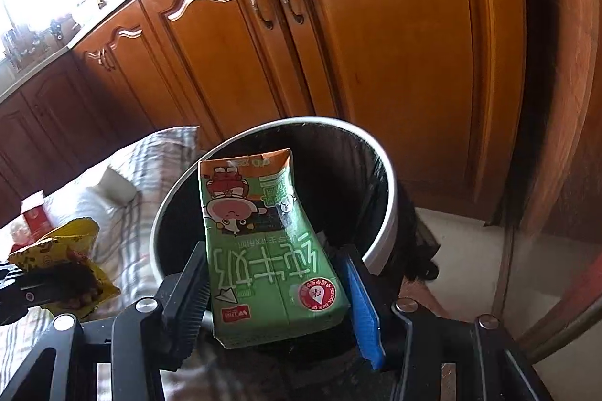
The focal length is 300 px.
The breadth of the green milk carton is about 4.3 centimeters.
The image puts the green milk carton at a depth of 10.1 centimeters.
